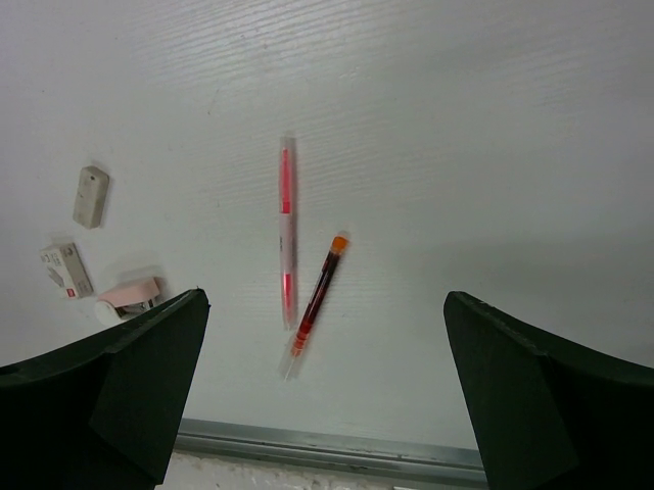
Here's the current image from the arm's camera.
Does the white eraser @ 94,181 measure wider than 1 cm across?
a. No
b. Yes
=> b. Yes
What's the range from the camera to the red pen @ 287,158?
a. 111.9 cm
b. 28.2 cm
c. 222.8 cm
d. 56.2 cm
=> b. 28.2 cm
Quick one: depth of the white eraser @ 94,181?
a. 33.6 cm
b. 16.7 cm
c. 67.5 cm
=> a. 33.6 cm
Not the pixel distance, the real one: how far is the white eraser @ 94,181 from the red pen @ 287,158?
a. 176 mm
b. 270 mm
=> a. 176 mm
